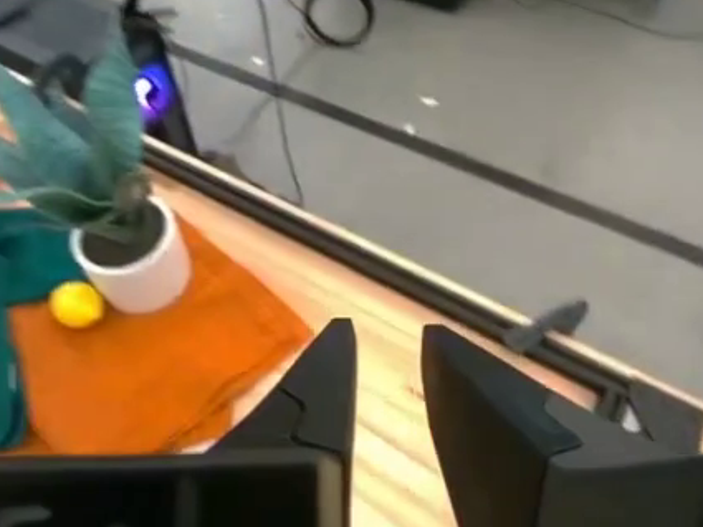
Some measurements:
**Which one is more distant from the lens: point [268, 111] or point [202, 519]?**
point [268, 111]

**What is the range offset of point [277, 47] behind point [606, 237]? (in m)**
0.57 m

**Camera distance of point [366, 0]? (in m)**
2.42 m

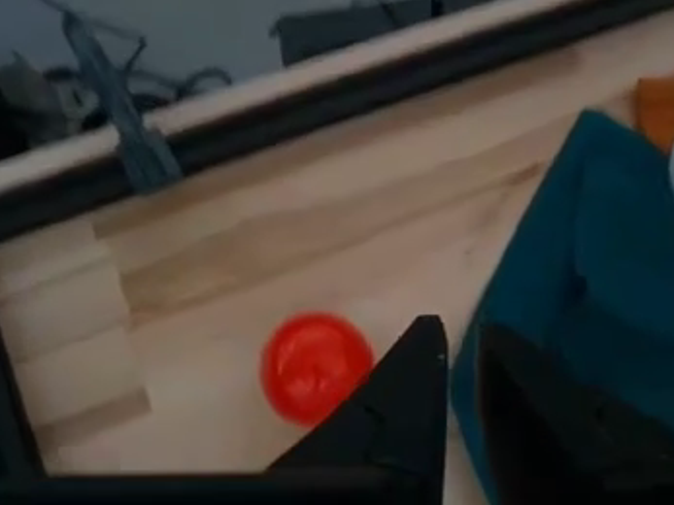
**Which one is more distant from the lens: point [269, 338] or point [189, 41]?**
point [189, 41]

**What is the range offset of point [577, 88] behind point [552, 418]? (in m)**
0.30 m

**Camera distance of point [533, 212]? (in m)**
0.35 m

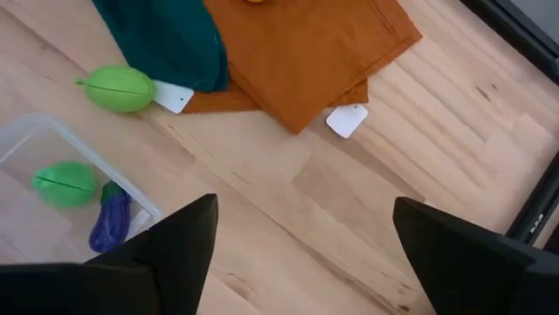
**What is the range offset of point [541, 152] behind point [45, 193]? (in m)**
0.13 m

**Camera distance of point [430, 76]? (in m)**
0.38 m

